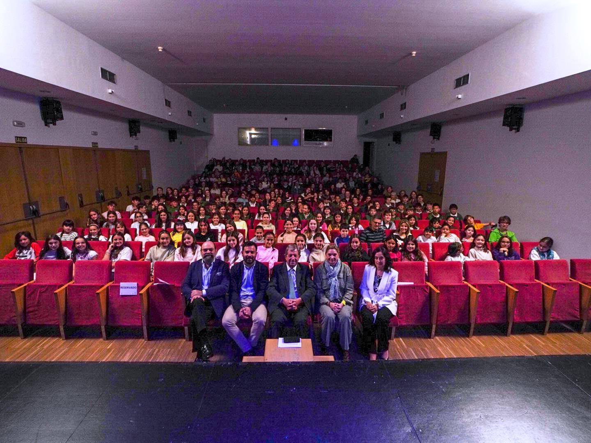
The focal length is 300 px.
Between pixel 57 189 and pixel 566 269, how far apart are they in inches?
318

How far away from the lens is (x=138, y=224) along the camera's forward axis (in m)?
5.37

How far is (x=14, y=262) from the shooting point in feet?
11.2

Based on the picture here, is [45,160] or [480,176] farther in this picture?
[480,176]

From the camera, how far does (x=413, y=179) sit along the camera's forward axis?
1039 cm

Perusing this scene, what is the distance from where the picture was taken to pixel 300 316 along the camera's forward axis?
3.06 metres

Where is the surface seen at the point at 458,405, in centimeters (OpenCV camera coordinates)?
(85, 95, 158)

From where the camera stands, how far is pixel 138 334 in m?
3.41

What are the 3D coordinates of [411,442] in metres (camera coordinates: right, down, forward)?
(0.53, 1.00, 1.38)

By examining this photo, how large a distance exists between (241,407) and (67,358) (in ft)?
8.04

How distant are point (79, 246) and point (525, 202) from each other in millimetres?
7092

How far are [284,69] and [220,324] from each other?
5.60 m

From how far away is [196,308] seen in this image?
3.04 meters

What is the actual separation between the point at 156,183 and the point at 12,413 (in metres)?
9.46

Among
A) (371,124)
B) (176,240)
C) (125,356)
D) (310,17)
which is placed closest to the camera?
(125,356)

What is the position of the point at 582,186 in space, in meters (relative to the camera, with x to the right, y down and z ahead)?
(4.20, -0.51, 4.44)

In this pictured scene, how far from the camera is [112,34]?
4727 millimetres

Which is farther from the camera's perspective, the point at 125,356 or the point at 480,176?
the point at 480,176

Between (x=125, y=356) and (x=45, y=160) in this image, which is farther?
(x=45, y=160)

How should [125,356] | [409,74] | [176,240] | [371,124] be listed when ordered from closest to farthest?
1. [125,356]
2. [176,240]
3. [409,74]
4. [371,124]

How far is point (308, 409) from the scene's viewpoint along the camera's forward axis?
153 cm

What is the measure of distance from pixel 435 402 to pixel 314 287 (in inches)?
70.2

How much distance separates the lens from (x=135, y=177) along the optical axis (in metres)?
8.59
